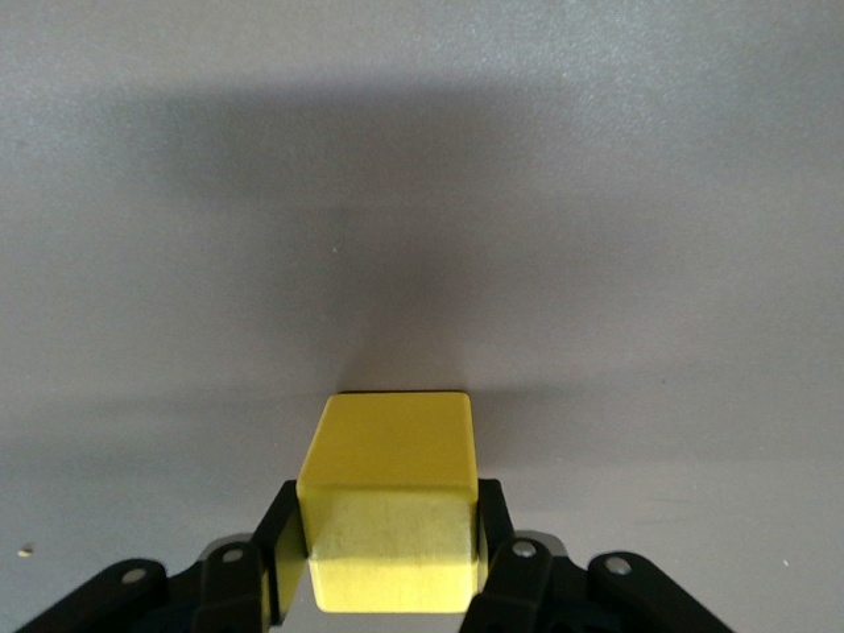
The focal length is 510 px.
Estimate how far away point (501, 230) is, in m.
0.155
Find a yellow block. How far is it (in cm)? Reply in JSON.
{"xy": [388, 478], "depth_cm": 13.8}
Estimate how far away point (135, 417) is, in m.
0.188
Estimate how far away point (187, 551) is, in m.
0.213
